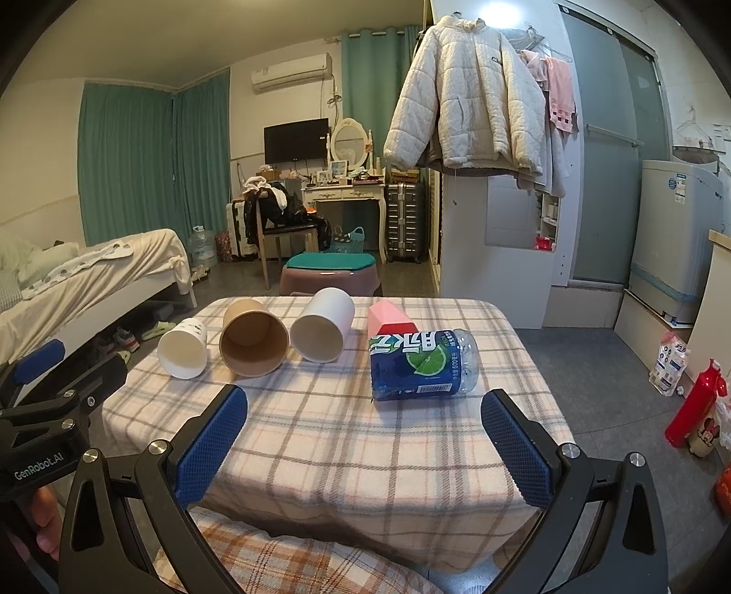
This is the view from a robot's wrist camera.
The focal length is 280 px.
Which is at a greater distance from the camera, the spot at pixel (x=596, y=199) or the spot at pixel (x=329, y=159)? Answer: The spot at pixel (x=329, y=159)
For this image, determine the depth of the spot at pixel (x=225, y=262). A rough figure will do. Write numbers in words. Answer: Two hundred eighty-two centimetres
Which is nearer in depth, the spot at pixel (x=255, y=114) or the spot at pixel (x=237, y=426)? Answer: The spot at pixel (x=237, y=426)
